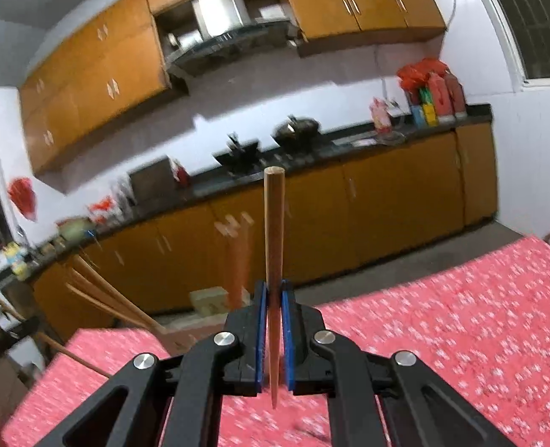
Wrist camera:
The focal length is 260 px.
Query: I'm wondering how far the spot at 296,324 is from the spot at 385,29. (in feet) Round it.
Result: 6 feet
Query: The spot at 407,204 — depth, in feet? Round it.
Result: 5 feet
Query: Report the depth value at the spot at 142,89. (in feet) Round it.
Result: 5 feet
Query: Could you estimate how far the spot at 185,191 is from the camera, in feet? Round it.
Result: 6 feet
